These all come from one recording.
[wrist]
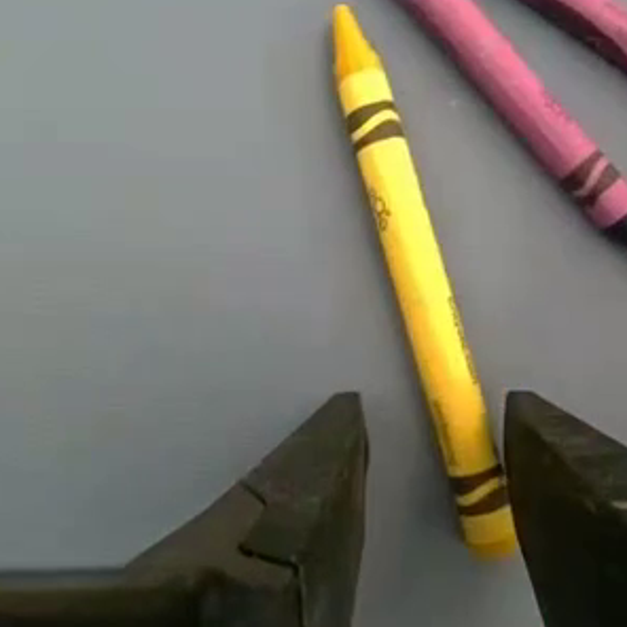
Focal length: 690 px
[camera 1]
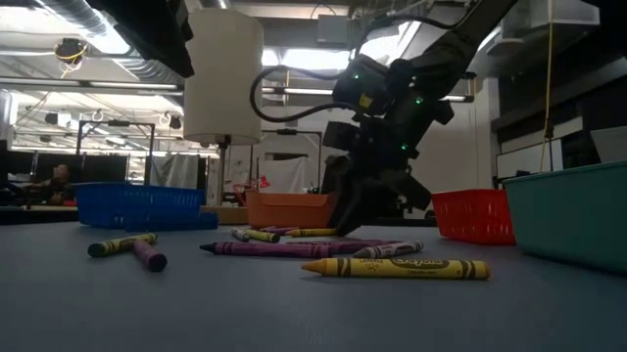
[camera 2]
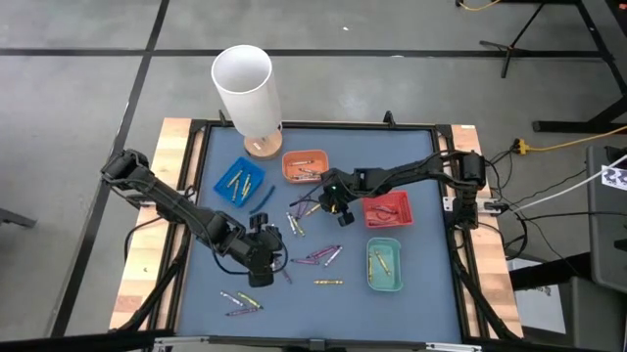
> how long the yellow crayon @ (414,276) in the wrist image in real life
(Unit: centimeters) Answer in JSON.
{"value_cm": 9.3}
